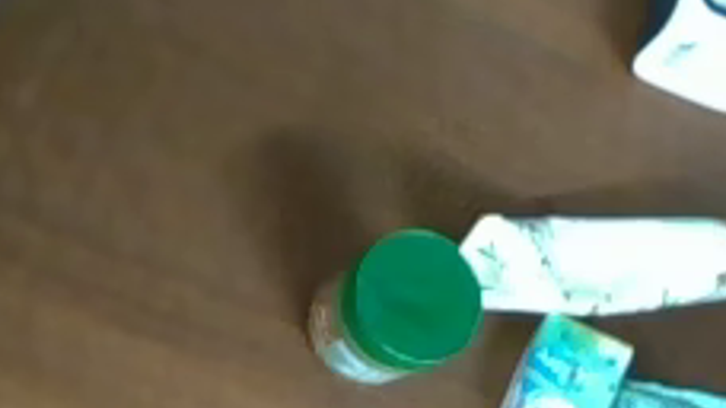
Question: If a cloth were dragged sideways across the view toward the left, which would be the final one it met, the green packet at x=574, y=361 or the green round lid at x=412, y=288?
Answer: the green round lid

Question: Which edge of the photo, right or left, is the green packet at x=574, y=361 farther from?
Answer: left

